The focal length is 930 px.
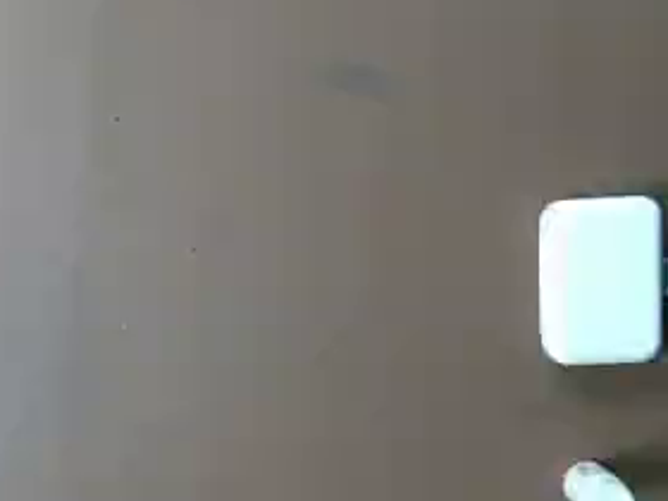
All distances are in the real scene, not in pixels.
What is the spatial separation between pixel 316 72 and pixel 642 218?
0.766ft

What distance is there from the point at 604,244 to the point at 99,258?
33.7 cm

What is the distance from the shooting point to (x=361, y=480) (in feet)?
2.101

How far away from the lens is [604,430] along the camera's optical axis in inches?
25.44

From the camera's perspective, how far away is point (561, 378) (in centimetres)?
64.4

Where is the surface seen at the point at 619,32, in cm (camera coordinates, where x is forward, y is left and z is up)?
(64.3, -18.7, 14.1)

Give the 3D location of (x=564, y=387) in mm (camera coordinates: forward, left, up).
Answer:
(645, -159, -96)

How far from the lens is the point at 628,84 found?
25.33 inches

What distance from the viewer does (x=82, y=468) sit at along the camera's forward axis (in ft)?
2.078

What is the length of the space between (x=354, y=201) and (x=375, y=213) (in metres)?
0.017

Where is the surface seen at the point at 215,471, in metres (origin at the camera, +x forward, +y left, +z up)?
(0.637, 0.084, -0.156)

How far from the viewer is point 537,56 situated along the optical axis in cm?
64.1

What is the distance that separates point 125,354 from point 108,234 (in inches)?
3.27

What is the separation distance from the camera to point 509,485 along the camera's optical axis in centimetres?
64.4

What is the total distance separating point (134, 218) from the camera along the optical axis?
0.633m

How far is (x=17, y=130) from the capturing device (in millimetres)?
629

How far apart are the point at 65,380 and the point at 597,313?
363 millimetres

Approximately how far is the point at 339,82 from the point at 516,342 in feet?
0.700
